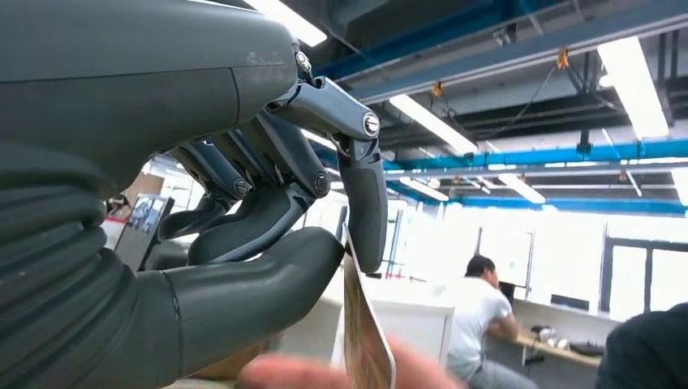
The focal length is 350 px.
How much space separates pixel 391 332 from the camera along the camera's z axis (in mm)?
427

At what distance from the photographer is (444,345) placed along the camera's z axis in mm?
482
